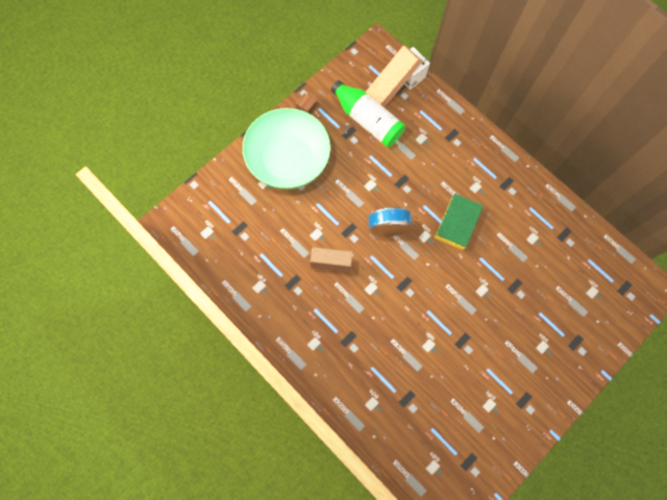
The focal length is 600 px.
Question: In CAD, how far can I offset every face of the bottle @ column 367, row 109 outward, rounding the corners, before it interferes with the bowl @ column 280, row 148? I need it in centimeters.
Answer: 6.9

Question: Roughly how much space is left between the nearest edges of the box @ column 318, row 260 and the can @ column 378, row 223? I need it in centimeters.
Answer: 5.7

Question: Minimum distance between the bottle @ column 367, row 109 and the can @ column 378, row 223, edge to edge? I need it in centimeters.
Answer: 15.7

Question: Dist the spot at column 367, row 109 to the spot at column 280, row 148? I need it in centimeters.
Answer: 19.9

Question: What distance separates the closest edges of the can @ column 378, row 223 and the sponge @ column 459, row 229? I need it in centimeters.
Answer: 5.5

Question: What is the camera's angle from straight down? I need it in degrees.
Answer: 17

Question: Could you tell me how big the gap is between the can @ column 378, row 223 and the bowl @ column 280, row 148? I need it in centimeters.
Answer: 13.4

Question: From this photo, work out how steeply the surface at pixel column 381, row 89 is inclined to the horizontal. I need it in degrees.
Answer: 38

